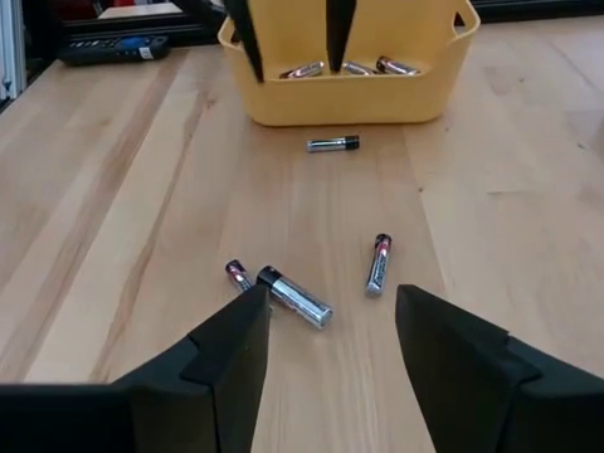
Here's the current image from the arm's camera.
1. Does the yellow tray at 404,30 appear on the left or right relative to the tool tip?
Easy: right.
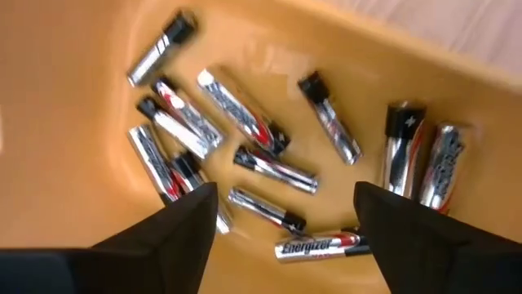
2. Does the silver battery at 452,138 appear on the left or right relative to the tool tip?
Easy: right.
